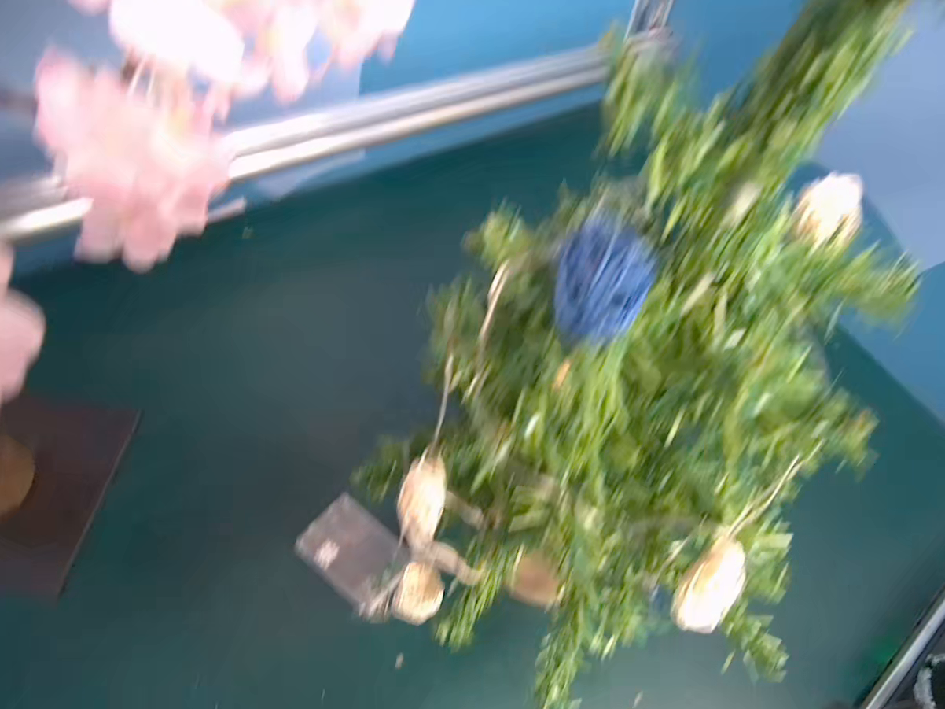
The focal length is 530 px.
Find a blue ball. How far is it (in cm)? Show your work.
Position in the image: (604, 277)
Edge pixels: (558, 261), (643, 300)
Size in pixels = sqrt((643 - 558)^2 + (300 - 261)^2) = 94 px
Real size: about 2.7 cm
Distance from the camera = focal length * real size / size in pixels = 530 * 2.7 / 94 = 15.2 cm
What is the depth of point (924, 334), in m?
0.627
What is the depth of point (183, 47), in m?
0.191
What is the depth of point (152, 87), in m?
0.193
